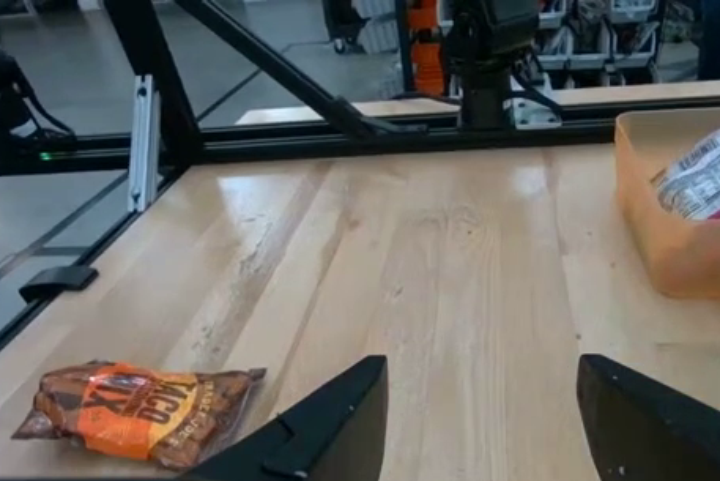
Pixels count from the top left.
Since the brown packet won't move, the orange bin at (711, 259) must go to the left in the image to meet it.
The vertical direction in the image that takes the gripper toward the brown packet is down.
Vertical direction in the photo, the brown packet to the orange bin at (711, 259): up.
